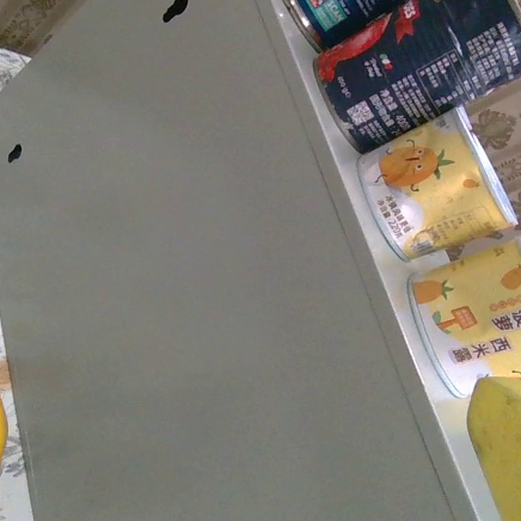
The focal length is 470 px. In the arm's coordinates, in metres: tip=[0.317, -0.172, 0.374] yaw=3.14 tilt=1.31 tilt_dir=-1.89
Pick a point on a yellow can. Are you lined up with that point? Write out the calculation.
Yellow can: at (488, 317)
Spot straight below the gripper: left of the image
Gap right in the image ≈ 0.174 m
Gap up in the image ≈ 0.087 m
Image right, in the arm's axes = (cos(yaw), sin(yaw)) = (cos(3.14), sin(3.14)) = (-1.000, 0.002)
Image up, in the arm's axes = (-sin(yaw), cos(yaw)) = (-0.002, -1.000)
Move = gap right × image right + gap up × image up = 0.174 × (-1.000, 0.002) + 0.087 × (-0.002, -1.000) = (-0.174, -0.087) m
Target = tip + move = (0.317, -0.172) + (-0.174, -0.087) = (0.143, -0.259) m
Distance to move = √((-0.174)² + (-0.087)²) = 0.195 m
Lined up (within 0.02 m)? 0.195 ≥ 0.02, so no
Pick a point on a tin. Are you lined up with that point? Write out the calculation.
Tin: at (458, 42)
Spot straight below the gripper: left of the image
Gap right in the image ≈ 0.101 m
Gap up in the image ≈ 0.203 m
Image right, in the arm's axes = (cos(yaw), sin(yaw)) = (cos(3.14), sin(3.14)) = (-1.000, 0.002)
Image up, in the arm's axes = (-sin(yaw), cos(yaw)) = (-0.002, -1.000)
Move = gap right × image right + gap up × image up = 0.101 × (-1.000, 0.002) + 0.203 × (-0.002, -1.000) = (-0.101, -0.203) m
Target = tip + move = (0.317, -0.172) + (-0.101, -0.203) = (0.216, -0.375) m
Distance to move = √((-0.101)² + (-0.203)²) = 0.227 m
Lined up (within 0.02 m)? 0.227 ≥ 0.02, so no
